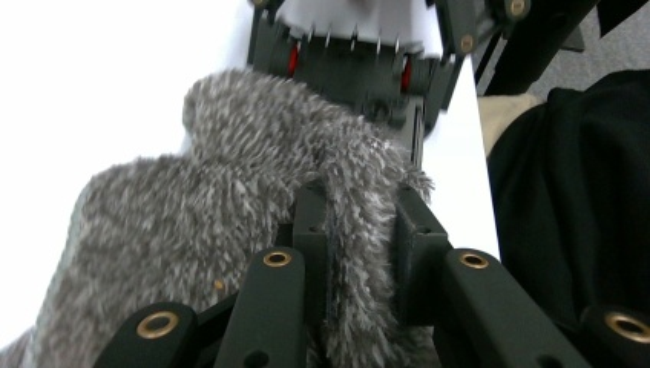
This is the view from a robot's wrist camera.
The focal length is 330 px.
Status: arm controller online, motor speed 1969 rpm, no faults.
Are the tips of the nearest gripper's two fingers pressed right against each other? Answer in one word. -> No
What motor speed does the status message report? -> 1969 rpm
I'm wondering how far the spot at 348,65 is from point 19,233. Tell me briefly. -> approx 15.3cm
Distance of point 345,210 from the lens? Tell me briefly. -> Its depth is about 8.4cm.
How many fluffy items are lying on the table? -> Just one
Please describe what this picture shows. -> A black gripper is around part of a grey fluffy item on a white table, with another black mechanism with red parts at the top and black fabric on the right.
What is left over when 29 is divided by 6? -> 5
